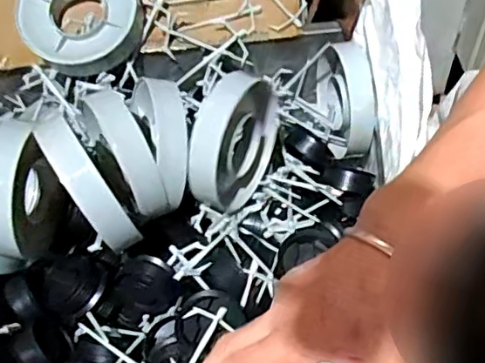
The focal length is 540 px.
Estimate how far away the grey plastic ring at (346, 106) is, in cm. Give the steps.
Edges: (337, 43), (353, 156)
Physical size ~ 16.3 cm
Size in the image = sqrt((353 - 337)**2 + (156 - 43)**2) = 114 px
Distance = focal length * physical size / size in the image = 540 * 16.3 / 114 = 77.2 cm
